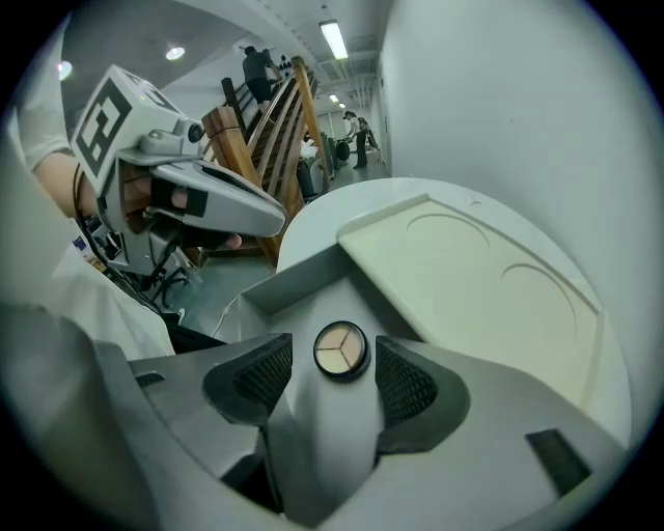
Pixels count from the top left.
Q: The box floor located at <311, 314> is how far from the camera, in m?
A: 0.178 meters.
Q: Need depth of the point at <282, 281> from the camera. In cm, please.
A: 16.6 centimeters.
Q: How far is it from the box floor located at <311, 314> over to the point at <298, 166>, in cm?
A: 234.6 centimeters.
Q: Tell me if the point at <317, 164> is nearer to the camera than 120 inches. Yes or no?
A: Yes.
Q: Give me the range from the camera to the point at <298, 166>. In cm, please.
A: 198.9 centimeters.
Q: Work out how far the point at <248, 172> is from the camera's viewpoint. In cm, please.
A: 90.7 centimeters.
